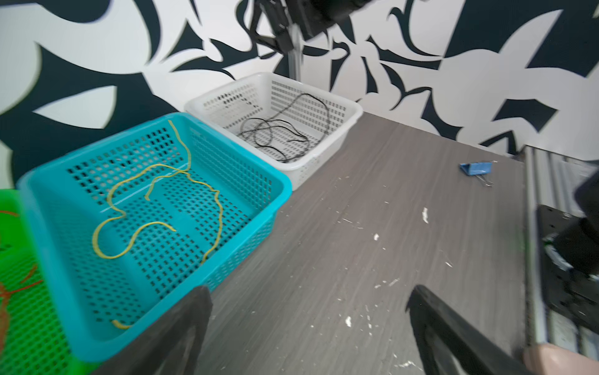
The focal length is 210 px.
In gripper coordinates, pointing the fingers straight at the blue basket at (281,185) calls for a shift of 3.6 centimeters to the left and 6.4 centimeters down.
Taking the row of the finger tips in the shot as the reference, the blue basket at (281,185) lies above it.
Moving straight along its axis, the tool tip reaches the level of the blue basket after 22.2 centimeters.
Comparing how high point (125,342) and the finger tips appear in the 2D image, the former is lower.
